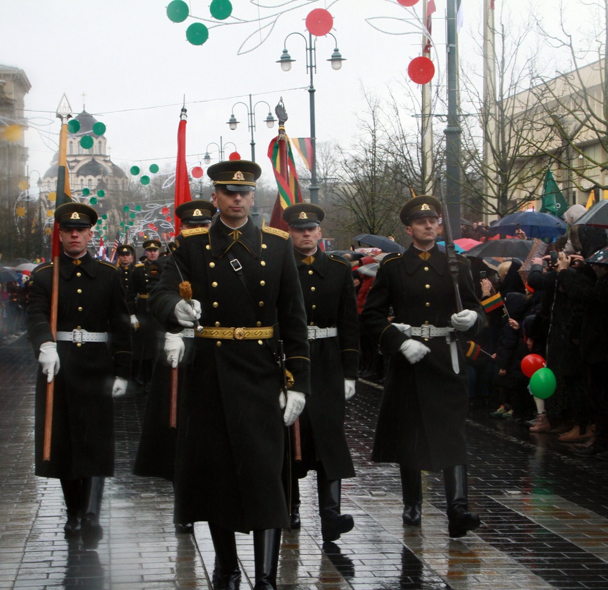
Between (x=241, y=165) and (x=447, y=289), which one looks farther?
(x=447, y=289)

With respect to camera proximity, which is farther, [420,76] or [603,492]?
[420,76]

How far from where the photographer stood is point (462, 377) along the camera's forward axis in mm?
6738

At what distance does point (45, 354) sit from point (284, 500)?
214 cm

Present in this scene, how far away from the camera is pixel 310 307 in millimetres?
6781

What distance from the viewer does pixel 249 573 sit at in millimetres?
5598

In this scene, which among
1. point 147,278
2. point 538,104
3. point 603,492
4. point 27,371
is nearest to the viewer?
point 603,492

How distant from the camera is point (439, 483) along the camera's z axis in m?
8.22

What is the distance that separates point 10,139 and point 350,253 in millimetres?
6311

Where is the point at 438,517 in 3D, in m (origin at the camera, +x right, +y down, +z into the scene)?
(0.88, 1.45, 6.93)

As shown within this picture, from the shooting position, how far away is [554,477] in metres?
8.45

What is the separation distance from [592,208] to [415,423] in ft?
13.0

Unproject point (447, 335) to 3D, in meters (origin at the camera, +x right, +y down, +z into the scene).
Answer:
(0.91, 0.26, 6.75)

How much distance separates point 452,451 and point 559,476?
7.60 ft

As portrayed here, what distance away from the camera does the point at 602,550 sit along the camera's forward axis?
6156 millimetres

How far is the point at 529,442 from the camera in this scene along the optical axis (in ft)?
33.7

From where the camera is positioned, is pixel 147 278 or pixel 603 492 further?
pixel 147 278

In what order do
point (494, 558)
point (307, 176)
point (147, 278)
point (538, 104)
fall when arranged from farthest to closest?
point (307, 176) > point (538, 104) > point (147, 278) > point (494, 558)

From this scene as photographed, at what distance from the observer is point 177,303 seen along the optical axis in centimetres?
490

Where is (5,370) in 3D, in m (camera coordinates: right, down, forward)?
(-5.25, 1.33, 18.73)

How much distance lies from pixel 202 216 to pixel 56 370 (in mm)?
1822

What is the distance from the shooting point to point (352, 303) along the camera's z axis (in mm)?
6867

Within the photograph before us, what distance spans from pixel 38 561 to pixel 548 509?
3.45m
